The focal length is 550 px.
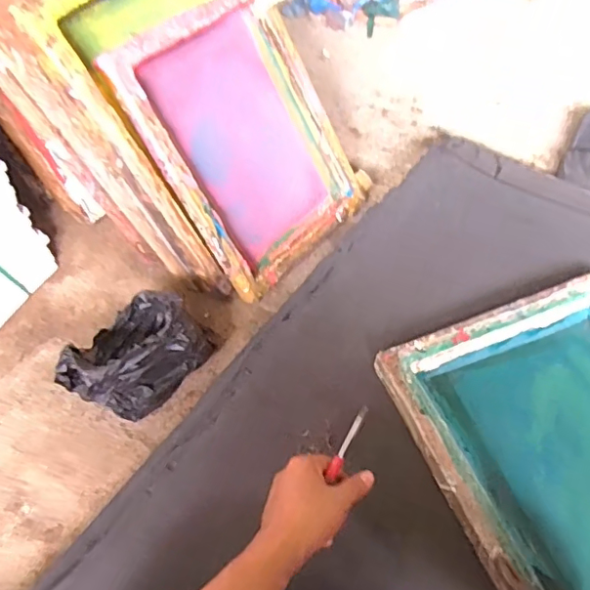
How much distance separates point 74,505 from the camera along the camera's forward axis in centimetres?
70.3

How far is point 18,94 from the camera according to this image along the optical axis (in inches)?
28.47

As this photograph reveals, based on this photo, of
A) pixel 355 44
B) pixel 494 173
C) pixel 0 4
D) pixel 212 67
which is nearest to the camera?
pixel 0 4

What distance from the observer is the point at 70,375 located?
70.9cm

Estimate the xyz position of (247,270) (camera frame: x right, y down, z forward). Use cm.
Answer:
(-7.2, -3.8, 84.0)

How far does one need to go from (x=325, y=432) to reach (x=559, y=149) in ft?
2.444

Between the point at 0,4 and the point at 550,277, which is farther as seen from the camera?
the point at 550,277

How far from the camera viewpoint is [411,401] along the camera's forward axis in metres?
0.665

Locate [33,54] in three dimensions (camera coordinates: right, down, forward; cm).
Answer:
(-29.7, -27.4, 63.5)

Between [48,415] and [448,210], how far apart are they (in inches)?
26.43

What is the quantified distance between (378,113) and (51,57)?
664 mm

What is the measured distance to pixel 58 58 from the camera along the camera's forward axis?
63.9cm

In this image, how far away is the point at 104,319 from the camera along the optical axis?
0.867 metres

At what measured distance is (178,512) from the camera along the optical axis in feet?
2.037

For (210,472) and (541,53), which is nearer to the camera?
(210,472)

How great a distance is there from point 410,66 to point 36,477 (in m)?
1.057

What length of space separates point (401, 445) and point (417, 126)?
674mm

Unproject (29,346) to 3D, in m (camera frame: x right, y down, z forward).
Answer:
(-0.398, 0.077, 0.832)

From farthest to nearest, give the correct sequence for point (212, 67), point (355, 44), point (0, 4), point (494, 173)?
point (355, 44)
point (494, 173)
point (212, 67)
point (0, 4)

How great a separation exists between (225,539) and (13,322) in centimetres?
49.2

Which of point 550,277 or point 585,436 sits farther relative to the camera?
point 550,277

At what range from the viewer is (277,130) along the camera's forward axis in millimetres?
878

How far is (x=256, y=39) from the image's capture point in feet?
2.706
